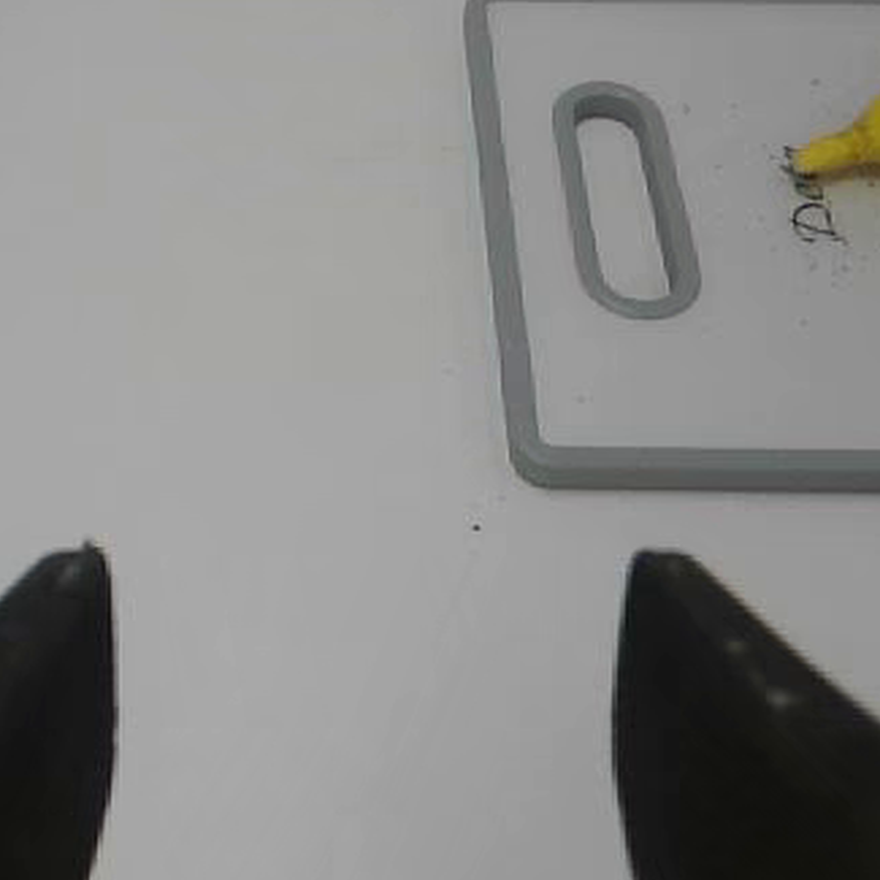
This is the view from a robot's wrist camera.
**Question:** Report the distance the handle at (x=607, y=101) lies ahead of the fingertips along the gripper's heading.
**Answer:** ~38.4 cm

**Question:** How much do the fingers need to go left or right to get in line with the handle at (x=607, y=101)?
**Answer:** 9.4 cm to the right

